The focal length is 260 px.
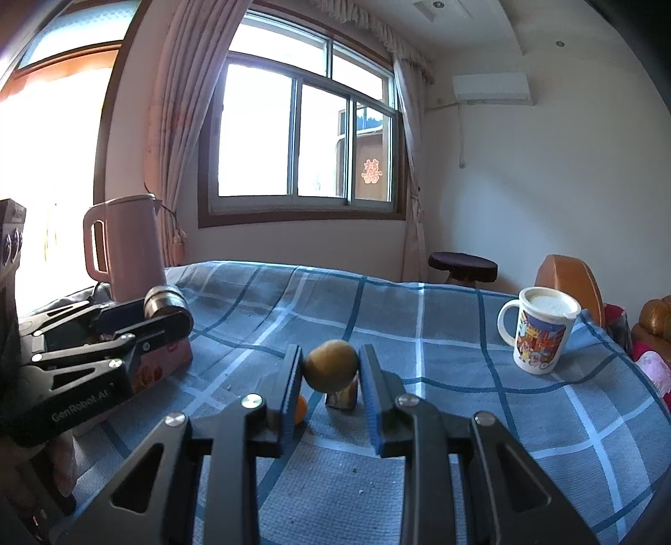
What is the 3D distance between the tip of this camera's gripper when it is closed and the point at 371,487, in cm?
11.3

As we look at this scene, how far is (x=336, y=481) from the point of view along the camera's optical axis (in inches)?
5.81

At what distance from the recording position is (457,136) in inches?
78.37

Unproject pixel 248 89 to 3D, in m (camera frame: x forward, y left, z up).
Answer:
(1.149, 0.477, 1.186)

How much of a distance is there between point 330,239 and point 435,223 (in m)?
1.31

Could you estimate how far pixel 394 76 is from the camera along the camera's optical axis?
184.2cm

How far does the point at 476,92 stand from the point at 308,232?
2109 millimetres

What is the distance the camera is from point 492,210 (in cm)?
196.1

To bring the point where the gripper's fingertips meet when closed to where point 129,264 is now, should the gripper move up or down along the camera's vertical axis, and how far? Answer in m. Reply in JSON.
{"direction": "up", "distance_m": 0.082}

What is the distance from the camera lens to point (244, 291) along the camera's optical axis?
1.512ft

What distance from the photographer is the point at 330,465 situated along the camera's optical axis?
0.534 ft

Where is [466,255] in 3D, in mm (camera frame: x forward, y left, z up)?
(2096, -1276, 293)

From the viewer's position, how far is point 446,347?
330mm

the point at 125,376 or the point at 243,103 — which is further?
the point at 243,103

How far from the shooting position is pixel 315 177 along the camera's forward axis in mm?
1704

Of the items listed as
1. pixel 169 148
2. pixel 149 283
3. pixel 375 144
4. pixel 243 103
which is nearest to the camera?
pixel 149 283

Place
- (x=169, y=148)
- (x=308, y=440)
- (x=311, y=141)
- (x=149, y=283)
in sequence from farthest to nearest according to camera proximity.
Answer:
(x=311, y=141) → (x=169, y=148) → (x=149, y=283) → (x=308, y=440)

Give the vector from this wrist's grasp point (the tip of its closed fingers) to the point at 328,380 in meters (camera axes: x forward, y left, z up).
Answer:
(-0.021, 0.000, -0.005)

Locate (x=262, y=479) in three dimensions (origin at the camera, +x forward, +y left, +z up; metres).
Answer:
(0.145, 0.047, -0.141)

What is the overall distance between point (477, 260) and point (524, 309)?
196.3 cm

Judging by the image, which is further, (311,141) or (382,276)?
(382,276)

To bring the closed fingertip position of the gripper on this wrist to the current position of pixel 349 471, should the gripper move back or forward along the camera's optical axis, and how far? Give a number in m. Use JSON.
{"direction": "forward", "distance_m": 0.028}

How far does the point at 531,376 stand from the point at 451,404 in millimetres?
144

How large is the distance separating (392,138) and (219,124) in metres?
1.65

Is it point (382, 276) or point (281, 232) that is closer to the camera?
point (281, 232)

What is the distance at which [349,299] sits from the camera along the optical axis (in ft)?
1.39

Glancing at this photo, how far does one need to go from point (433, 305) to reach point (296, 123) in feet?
5.07
